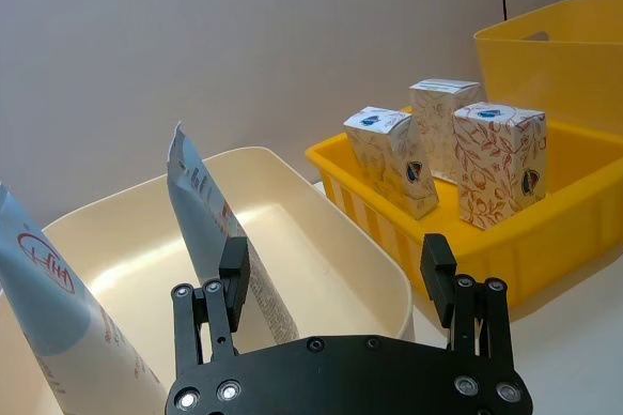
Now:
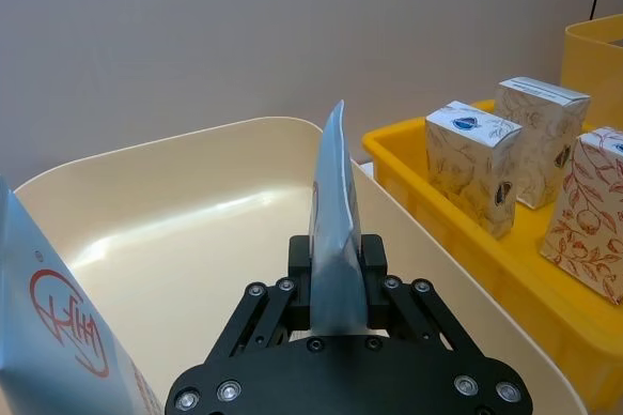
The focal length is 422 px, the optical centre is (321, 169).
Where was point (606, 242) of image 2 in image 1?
[493, 192]
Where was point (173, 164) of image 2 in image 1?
[161, 200]
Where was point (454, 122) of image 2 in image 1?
[362, 121]
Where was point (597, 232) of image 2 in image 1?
[486, 186]
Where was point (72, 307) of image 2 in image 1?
[50, 258]
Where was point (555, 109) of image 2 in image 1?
[449, 98]
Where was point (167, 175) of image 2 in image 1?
[157, 210]
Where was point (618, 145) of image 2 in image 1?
[479, 113]
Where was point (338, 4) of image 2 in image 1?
[272, 51]
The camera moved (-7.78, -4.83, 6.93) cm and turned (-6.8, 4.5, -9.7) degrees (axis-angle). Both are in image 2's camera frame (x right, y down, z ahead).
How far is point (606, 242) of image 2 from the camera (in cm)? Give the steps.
Match in image 1: (493, 192)
Lens distortion: small
With the camera's turn undone = (493, 192) rotated by (6.8, -4.5, 9.7) degrees = (453, 167)
Parallax in x = 453 - 606 = -153 px
Pixels from centre = 453 - 321 = 132 px
Depth = (focal length * move right - pixels from centre * move ahead) / parallax = (422 * (-7.78) - 132 * 6.93) / (-153) = (-3283.16 - 914.76) / (-153) = -4197.92 / (-153) = 27.4 cm
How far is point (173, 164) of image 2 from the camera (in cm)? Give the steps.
Match in image 1: (161, 200)
Lens distortion: small
With the camera's turn undone = (161, 200) rotated by (6.8, -4.5, 9.7) degrees = (123, 119)
Parallax in x = 123 - 173 = -50 px
Pixels from centre = 123 - 321 = -198 px
Depth = (focal length * move right - pixels from centre * move ahead) / parallax = (422 * (-7.78) - (-198) * 6.93) / (-50) = (-3283.16 - (-1372.14)) / (-50) = -1911.02 / (-50) = 38.2 cm
